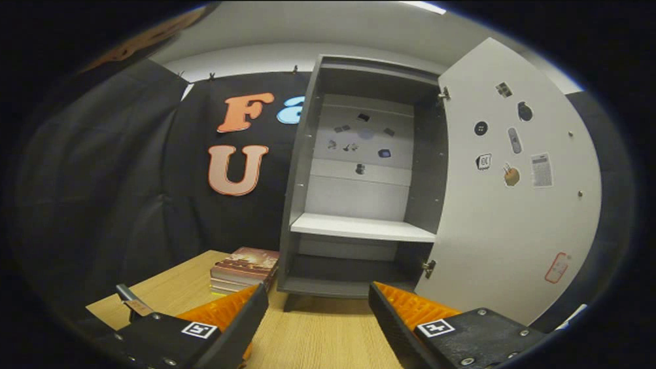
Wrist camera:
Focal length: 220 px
Which of these two is further from the camera: point column 250, row 326, point column 362, row 143?
=> Point column 362, row 143.
Which of these two is further from the camera: point column 353, row 169, point column 244, row 333?
=> Point column 353, row 169.
Which of these two is further from the camera: point column 249, row 222, point column 329, row 193?
=> Point column 249, row 222.
the depth at point column 484, row 209?
=> Roughly 31.2 cm.
Estimate, in the real 3D scene, the distance from point column 249, row 222 to point column 353, row 169.
=> Roughly 58.5 cm.
How long would a straight line from point column 244, row 333 to point column 362, row 143 be?
=> Roughly 80.7 cm.
